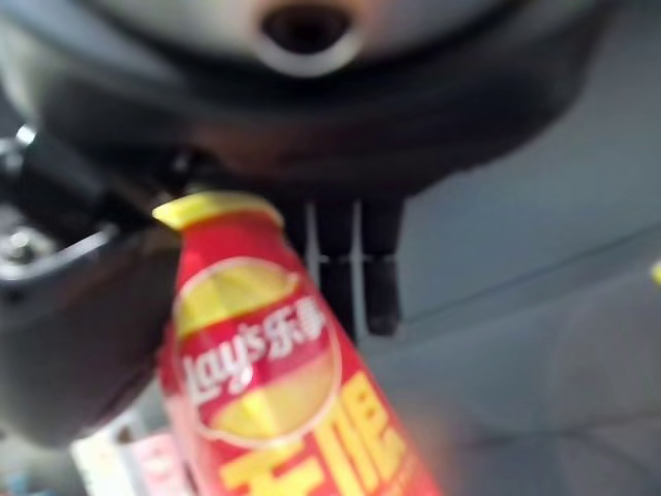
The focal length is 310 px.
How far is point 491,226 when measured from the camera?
392 mm

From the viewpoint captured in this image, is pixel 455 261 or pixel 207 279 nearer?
pixel 207 279

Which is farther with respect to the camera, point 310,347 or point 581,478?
point 581,478

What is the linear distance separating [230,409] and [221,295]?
2.4 cm

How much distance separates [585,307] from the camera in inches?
13.67

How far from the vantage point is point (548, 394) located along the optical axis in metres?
0.377

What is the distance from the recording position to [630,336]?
327mm

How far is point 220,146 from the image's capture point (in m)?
0.054

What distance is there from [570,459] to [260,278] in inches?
19.02

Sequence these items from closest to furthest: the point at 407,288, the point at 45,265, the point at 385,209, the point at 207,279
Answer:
the point at 45,265 → the point at 207,279 → the point at 385,209 → the point at 407,288

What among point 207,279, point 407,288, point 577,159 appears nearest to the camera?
point 207,279

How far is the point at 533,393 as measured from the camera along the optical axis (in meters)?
0.386

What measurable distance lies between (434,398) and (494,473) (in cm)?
11.5

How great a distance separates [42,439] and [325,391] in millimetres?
53

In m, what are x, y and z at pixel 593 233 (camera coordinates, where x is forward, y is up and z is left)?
(0.336, 0.028, -0.285)

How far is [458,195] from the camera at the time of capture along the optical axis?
0.410m

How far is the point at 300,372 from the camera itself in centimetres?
7.1

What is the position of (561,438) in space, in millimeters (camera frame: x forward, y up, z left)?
(374, -218, -281)

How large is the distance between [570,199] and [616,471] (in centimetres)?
30.1

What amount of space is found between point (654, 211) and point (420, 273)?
24.9 cm

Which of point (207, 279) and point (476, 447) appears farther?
point (476, 447)

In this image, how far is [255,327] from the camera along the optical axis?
7.0 cm

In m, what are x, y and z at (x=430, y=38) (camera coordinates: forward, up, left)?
(0.042, 0.029, -0.014)
